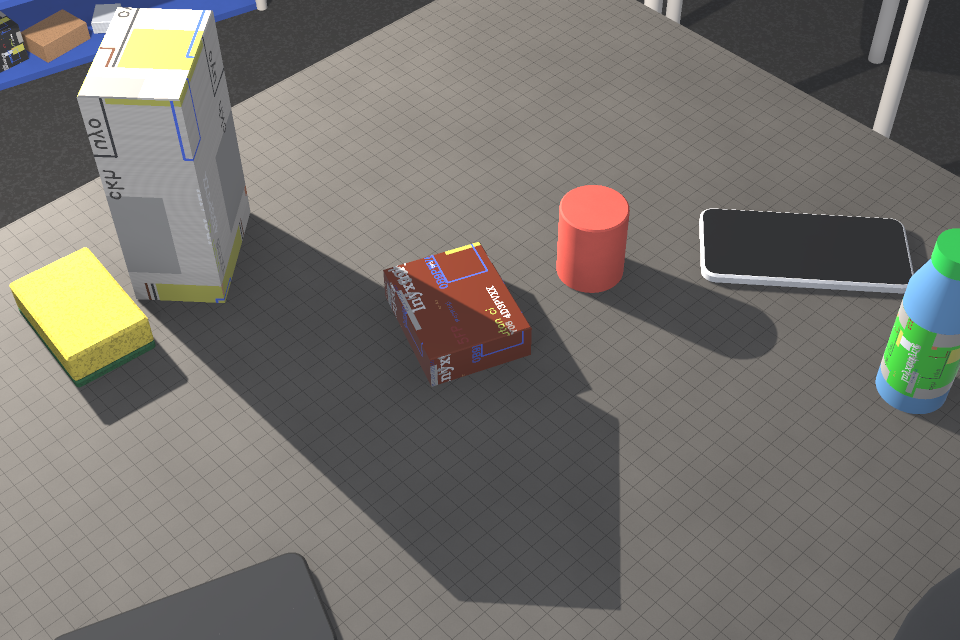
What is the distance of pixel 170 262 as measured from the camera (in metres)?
0.847

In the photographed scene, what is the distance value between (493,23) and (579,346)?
1.226 ft

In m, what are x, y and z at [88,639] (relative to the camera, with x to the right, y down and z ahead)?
(-0.212, 0.173, 0.692)

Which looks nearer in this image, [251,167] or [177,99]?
[177,99]

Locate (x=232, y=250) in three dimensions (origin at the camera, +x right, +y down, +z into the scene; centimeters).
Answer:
(-17.2, -4.8, 88.7)

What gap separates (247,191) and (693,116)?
1.155 ft

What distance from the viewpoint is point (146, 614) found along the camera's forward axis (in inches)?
27.66

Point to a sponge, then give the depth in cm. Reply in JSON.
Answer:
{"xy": [83, 316], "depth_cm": 82.7}

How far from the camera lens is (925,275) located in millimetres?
744

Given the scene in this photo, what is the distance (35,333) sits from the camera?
2.808 feet

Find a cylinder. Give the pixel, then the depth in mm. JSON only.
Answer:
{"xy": [592, 238], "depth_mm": 839}

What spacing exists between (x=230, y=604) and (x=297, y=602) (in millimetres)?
37

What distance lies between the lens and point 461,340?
0.812 meters

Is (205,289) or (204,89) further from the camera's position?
(205,289)

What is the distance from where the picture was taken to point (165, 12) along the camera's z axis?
80.7 centimetres

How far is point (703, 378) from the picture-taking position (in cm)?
82.5

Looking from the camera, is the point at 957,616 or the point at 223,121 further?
the point at 223,121

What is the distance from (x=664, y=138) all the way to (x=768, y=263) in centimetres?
15.7

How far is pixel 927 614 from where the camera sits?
0.688 meters
